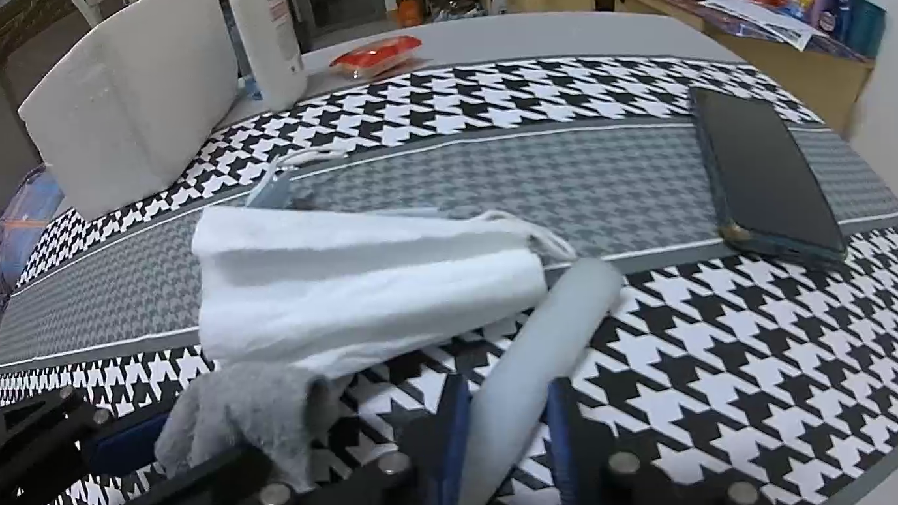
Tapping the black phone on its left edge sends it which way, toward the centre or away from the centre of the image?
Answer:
away from the centre
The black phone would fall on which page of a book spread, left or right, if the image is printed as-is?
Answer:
right
